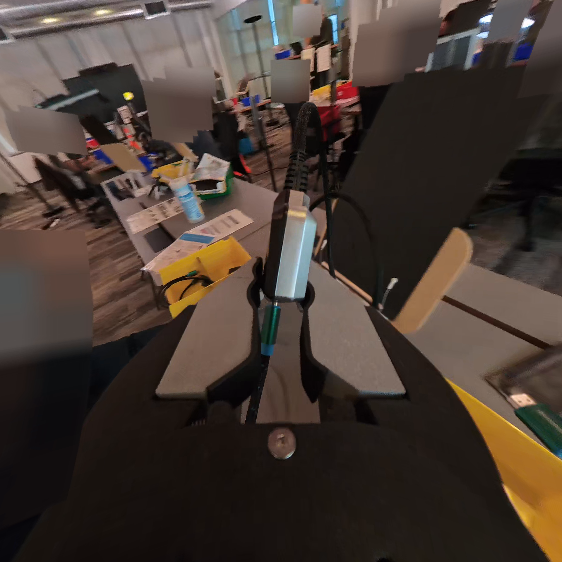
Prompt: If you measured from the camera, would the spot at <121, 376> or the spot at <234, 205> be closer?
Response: spot at <121, 376>

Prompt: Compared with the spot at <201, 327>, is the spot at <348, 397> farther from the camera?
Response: no

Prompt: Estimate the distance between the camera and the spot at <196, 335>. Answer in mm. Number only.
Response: 80

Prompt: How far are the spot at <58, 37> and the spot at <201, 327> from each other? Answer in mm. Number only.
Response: 8452

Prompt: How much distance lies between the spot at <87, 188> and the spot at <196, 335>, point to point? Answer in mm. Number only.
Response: 4488

